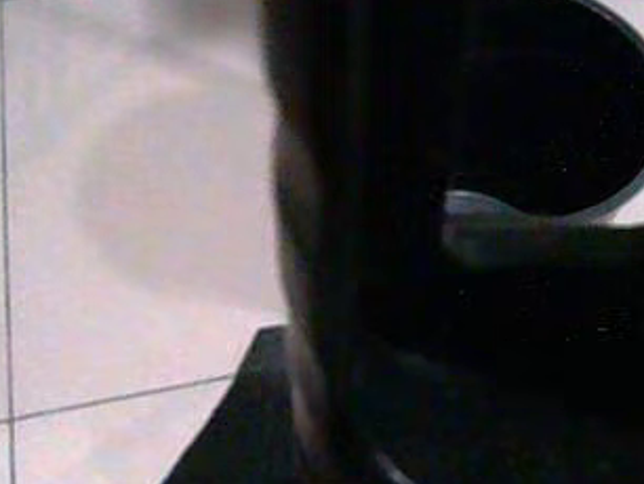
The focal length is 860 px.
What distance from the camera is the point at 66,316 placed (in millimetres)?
819

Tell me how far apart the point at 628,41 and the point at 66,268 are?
1.838ft

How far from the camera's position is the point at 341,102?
0.173 ft

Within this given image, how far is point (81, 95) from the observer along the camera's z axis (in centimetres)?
96.3

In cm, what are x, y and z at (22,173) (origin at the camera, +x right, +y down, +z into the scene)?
(-31.7, -7.1, 90.9)

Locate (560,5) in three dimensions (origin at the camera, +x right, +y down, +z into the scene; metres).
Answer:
(0.192, -0.189, 0.679)

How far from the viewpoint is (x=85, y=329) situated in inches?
31.96

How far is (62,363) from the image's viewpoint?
79.5cm

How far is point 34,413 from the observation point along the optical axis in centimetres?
77.0

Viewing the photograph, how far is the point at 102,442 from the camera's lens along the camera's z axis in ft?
2.475

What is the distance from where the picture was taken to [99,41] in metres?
1.005

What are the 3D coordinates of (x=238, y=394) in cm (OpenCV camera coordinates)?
(-0.8, 1.4, 7.7)

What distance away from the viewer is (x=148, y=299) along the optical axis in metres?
0.826
